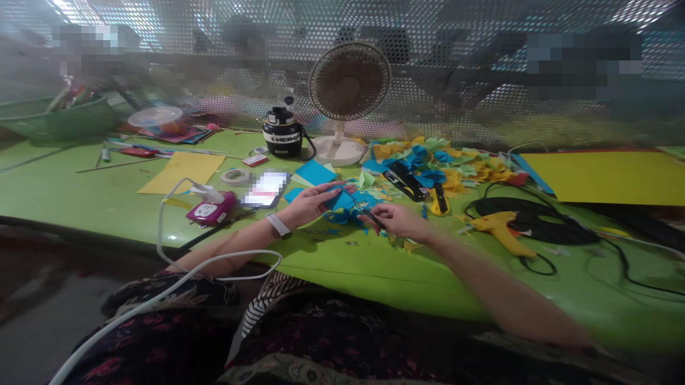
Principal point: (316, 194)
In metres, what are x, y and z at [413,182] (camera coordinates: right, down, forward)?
(0.247, -0.040, 0.423)

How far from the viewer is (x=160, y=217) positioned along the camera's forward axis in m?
0.220

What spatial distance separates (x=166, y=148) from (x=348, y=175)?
61.7 centimetres

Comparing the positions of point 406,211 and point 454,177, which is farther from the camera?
point 454,177

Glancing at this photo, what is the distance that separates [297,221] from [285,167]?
277 mm

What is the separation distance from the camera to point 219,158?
533 mm

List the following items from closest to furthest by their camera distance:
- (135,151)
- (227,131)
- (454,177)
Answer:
1. (454,177)
2. (135,151)
3. (227,131)

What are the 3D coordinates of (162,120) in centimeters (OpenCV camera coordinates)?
(-52.4, -33.5, 56.6)

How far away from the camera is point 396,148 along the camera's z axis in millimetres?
549

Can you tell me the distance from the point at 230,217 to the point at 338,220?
0.237 metres

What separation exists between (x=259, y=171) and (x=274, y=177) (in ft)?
0.195

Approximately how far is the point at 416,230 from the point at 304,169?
35.1cm

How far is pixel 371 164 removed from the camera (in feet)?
1.745

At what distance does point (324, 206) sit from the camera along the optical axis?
0.329 metres

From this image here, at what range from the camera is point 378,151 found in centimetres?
57.7

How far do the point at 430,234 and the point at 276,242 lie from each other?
0.867 ft

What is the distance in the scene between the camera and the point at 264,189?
16.74 inches

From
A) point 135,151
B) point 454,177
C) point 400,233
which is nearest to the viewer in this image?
point 400,233

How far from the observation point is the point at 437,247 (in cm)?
24.9

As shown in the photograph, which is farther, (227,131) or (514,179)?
(227,131)

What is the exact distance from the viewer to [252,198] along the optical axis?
1.326 ft

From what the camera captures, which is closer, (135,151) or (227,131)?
(135,151)

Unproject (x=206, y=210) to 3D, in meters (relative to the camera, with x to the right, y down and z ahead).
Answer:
(-0.228, 0.044, 0.345)
